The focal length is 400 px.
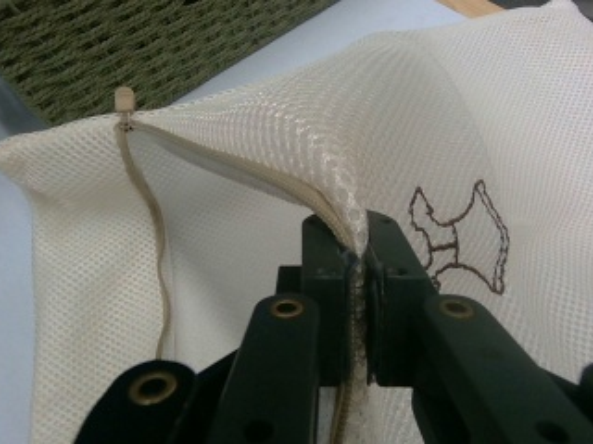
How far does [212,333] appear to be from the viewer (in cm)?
24.4

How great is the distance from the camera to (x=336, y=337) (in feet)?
0.257

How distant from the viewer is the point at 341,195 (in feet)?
0.314

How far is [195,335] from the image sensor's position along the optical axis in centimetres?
24.4

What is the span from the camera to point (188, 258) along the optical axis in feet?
0.845

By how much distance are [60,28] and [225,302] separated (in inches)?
8.08

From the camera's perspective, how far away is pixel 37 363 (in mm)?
229

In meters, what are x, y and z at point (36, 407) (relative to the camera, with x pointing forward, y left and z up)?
(0.220, 0.139, -0.100)

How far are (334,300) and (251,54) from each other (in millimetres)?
342

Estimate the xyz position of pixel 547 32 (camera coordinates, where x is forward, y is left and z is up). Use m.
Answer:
(0.320, -0.206, 0.156)

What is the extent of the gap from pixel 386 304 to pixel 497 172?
22.7 centimetres

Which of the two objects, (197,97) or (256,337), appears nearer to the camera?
(256,337)

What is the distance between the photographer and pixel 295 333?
0.066 metres

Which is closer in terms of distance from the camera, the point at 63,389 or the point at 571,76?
the point at 63,389

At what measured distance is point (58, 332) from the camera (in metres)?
0.234

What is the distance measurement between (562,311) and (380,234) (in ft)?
0.641
